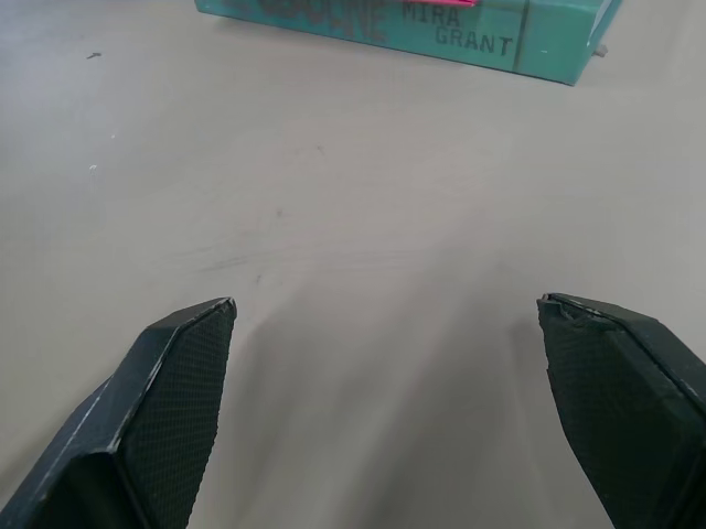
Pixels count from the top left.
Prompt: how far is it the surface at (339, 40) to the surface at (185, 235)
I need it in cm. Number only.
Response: 14.4

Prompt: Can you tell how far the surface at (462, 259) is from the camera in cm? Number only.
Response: 13.2

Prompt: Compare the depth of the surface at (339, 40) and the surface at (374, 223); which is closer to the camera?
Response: surface at (374, 223)

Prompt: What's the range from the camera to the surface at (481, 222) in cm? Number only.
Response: 14.0

